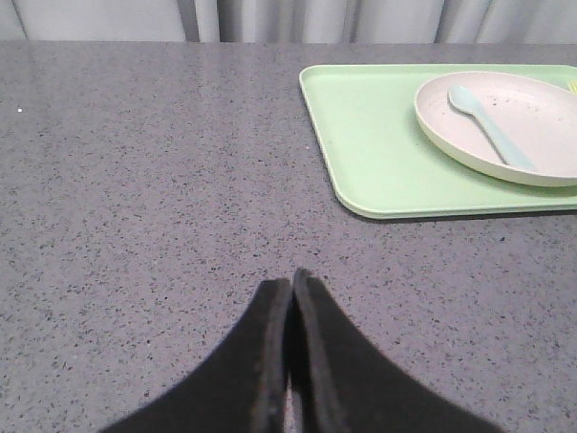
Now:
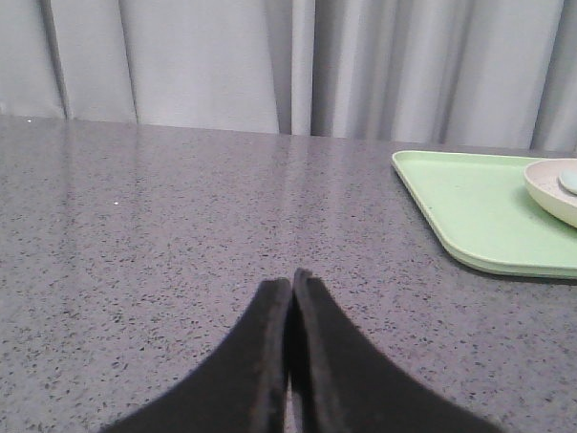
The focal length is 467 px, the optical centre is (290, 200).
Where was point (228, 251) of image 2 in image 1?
[143, 222]
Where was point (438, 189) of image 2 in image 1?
[340, 114]
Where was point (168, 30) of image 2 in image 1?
out of view
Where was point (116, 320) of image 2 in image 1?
[48, 317]
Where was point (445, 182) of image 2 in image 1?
[348, 103]
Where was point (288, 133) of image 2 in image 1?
[196, 40]
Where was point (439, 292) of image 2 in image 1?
[328, 243]
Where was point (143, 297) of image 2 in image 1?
[69, 288]
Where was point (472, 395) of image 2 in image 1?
hidden
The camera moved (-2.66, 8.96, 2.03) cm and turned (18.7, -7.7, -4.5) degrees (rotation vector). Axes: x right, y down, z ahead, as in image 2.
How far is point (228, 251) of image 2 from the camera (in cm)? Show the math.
Match in image 1: (143, 222)
Lens distortion: small
Without the rotation = (143, 222) rotated by (-18.7, 7.7, 4.5) degrees = (195, 369)
Shift in y = 369 - 251 = 118 px
Pixels from centre = 369 - 200 = 169 px
Depth = (focal length * move down - pixels from centre * move ahead) / shift = (467 * 8.96 - 169 * 2.03) / 118 = (4184.32 - 343.07) / 118 = 3841.25 / 118 = 32.6 cm
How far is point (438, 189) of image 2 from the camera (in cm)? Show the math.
Match in image 1: (340, 114)
Lens distortion: small
Without the rotation = (340, 114) rotated by (-18.7, 7.7, 4.5) degrees = (406, 275)
Shift in y = 275 - 189 = 86 px
Pixels from centre = 275 - 200 = 75 px
Depth = (focal length * move down - pixels from centre * move ahead) / shift = (467 * 8.96 - 75 * 2.03) / 86 = (4184.32 - 152.25) / 86 = 4032.07 / 86 = 46.9 cm
